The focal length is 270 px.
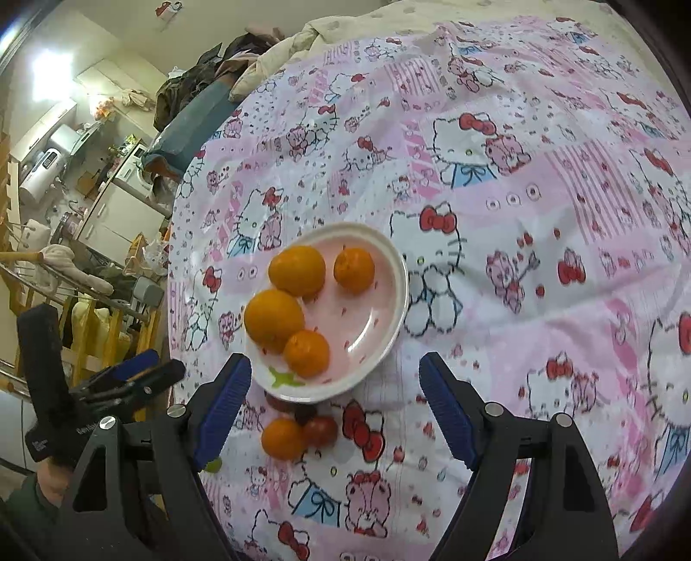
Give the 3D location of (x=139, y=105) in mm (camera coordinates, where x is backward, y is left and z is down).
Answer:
(-1793, 2127, -1982)

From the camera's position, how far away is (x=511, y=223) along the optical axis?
0.192m

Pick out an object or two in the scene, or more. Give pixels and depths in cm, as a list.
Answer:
- pink Hello Kitty cloth (540, 242): 17.3 cm
- white plate (380, 345): 21.1 cm
- loose mandarin (282, 438): 21.2 cm

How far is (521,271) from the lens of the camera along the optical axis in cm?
18.2

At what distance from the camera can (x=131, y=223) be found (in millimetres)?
1938

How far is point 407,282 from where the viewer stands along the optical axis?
21.6 centimetres

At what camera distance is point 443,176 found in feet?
0.844

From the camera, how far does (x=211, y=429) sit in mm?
69

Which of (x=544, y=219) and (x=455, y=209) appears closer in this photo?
(x=544, y=219)

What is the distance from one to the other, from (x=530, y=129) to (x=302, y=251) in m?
0.295

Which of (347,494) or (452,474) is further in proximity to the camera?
(347,494)

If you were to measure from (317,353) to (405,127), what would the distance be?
0.326m

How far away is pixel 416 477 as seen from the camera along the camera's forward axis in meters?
0.154

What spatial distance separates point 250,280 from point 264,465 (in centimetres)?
23.3

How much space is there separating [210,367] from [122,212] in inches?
99.44

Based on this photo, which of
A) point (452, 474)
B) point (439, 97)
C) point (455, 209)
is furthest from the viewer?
point (439, 97)

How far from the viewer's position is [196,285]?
0.391m

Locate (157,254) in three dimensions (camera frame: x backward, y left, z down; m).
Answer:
(-1.700, 1.345, -0.247)
